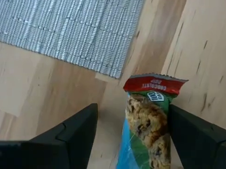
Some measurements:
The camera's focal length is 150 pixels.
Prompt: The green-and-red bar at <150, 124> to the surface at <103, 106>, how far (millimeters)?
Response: approximately 42 millimeters

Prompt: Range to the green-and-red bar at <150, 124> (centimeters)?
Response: approximately 8.8 centimeters

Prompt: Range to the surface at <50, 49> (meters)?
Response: approximately 0.120 meters

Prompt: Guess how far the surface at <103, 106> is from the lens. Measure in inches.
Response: approximately 4.6 inches

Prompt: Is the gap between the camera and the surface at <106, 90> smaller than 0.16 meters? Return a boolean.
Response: true

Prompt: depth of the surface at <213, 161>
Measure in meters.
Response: approximately 0.059 meters

